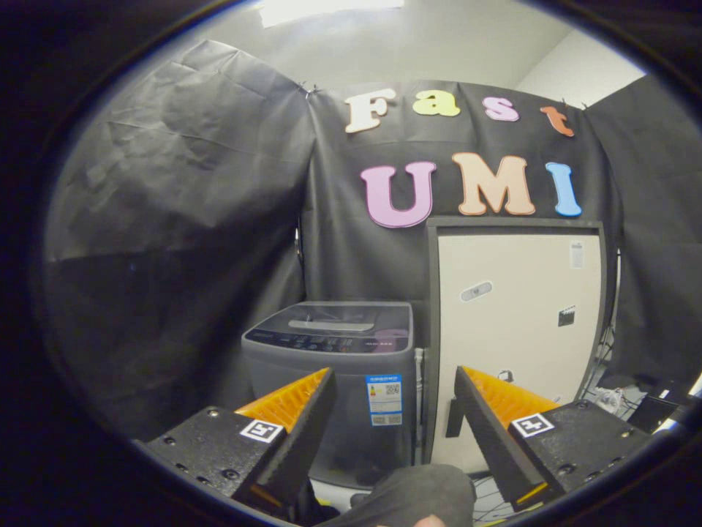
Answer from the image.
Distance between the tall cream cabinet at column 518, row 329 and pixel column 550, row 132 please 1.119 m
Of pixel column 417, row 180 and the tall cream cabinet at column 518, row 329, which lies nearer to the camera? the tall cream cabinet at column 518, row 329
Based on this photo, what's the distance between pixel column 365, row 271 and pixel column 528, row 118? 1.112 m
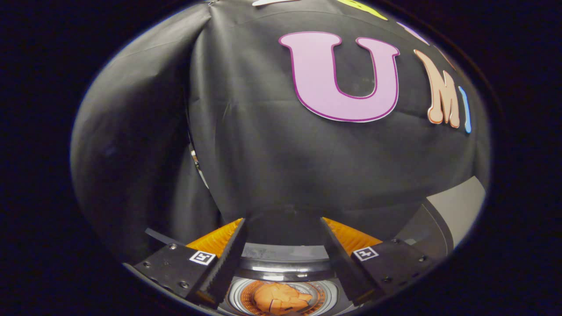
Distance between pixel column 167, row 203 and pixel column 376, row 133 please 0.474 m
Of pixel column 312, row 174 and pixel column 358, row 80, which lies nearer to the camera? pixel column 358, row 80
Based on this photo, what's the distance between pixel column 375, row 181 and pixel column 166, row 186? 0.470 m
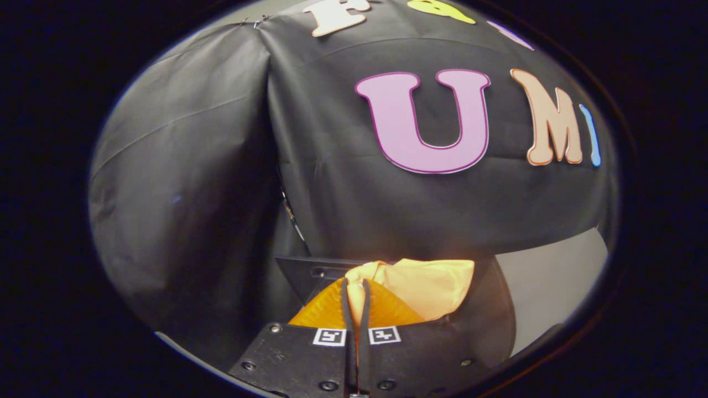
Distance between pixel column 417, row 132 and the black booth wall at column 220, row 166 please 0.411 m
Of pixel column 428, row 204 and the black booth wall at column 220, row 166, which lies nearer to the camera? the black booth wall at column 220, row 166
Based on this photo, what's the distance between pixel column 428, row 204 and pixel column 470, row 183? 0.126 m
